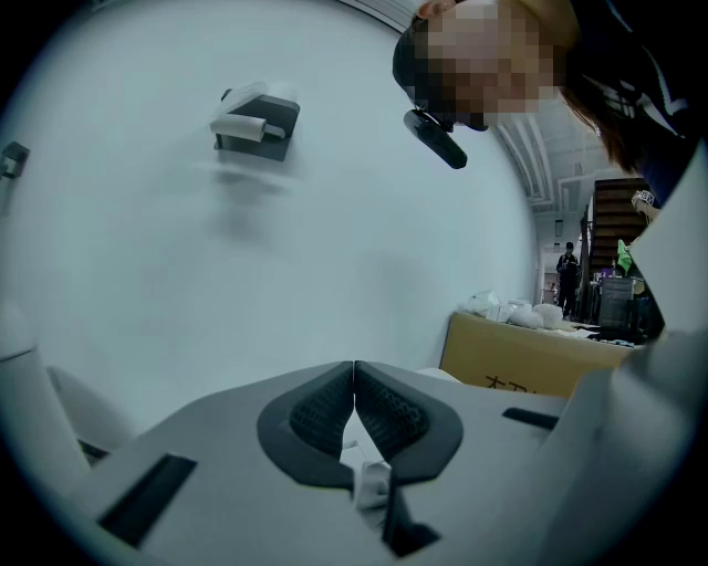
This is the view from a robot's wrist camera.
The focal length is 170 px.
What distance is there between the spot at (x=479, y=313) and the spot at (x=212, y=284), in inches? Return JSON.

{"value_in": 36.1}

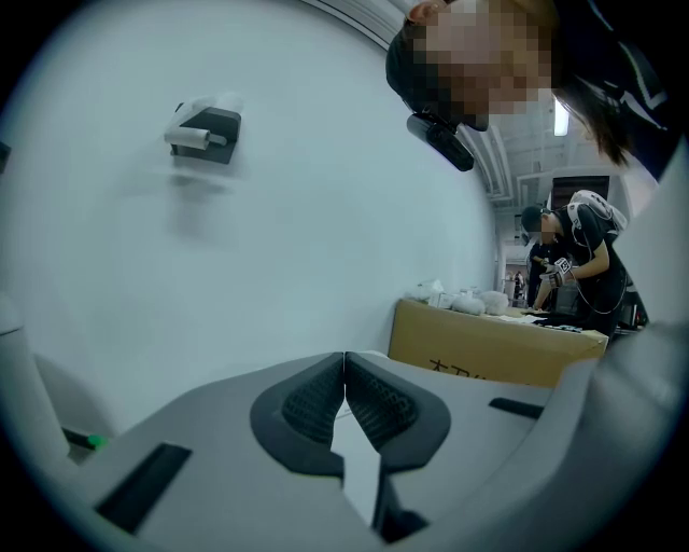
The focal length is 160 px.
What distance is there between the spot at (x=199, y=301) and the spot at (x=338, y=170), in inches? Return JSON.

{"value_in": 23.5}

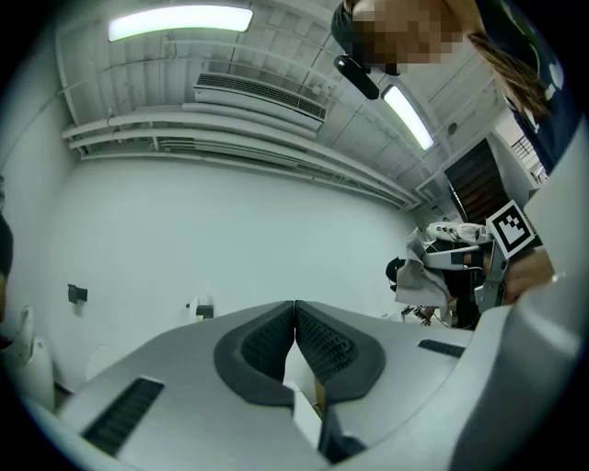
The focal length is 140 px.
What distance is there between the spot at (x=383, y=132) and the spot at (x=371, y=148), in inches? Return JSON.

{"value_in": 12.8}

